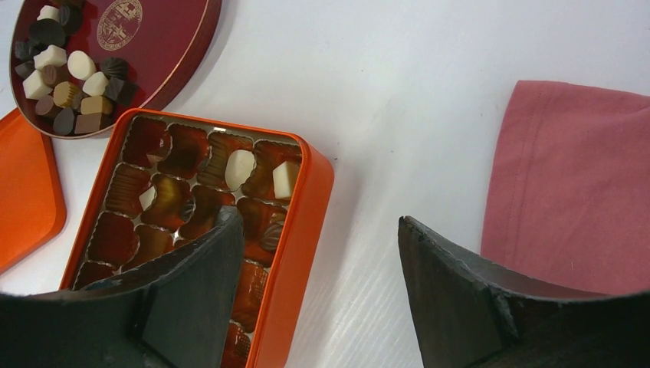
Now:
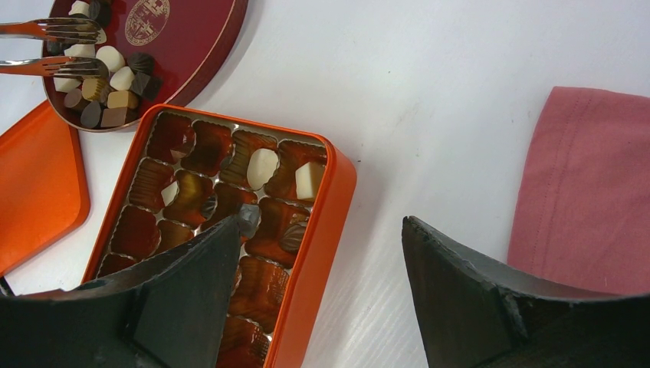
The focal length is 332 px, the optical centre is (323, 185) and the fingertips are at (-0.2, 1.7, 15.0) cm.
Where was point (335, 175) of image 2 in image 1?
[310, 173]
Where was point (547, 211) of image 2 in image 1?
[516, 200]
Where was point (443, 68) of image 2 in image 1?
[414, 65]
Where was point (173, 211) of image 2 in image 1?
[151, 215]
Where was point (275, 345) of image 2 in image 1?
[257, 344]
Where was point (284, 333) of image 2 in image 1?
[265, 331]
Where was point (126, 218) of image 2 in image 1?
[103, 224]
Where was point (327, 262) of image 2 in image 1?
[307, 260]
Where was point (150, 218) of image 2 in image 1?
[128, 224]
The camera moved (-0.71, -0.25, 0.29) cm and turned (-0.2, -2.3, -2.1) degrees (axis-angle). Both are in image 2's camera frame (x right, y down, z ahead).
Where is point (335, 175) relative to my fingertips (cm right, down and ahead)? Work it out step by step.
In image 1: (310, 173)
Lens distortion: small, but the point shifts too little to triangulate reliably
Estimated depth ≈ 21.9 cm
Right of the camera = (x - centre x) · depth / focal length = (335 - 323) · 21.9 / 332 = 0.8 cm
Down from the camera = (y - centre y) · depth / focal length = (175 - 185) · 21.9 / 332 = -0.7 cm
Offset = (right, down, depth) - fingertips = (0.8, -0.7, 21.9) - (-0.2, 1.7, 15.0) = (1.0, -2.4, 6.9) cm
Would the fingertips close on that exact spot? no
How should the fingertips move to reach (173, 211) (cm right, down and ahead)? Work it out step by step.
In image 1: (151, 215)
Lens distortion: small
Corrected for the turn = (151, 215) rotated by (0.2, 2.3, 2.1) degrees = (167, 207)
Parallax in x = 167 - 173 = -6 px, too small to triangulate
Estimated depth ≈ 28.5 cm
Right of the camera = (x - centre x) · depth / focal length = (173 - 323) · 28.5 / 332 = -12.9 cm
Down from the camera = (y - centre y) · depth / focal length = (211 - 185) · 28.5 / 332 = 2.2 cm
Offset = (right, down, depth) - fingertips = (-12.9, 2.2, 28.5) - (-0.2, 1.7, 15.0) = (-12.7, 0.5, 13.5) cm
Would the fingertips close on that exact spot? no
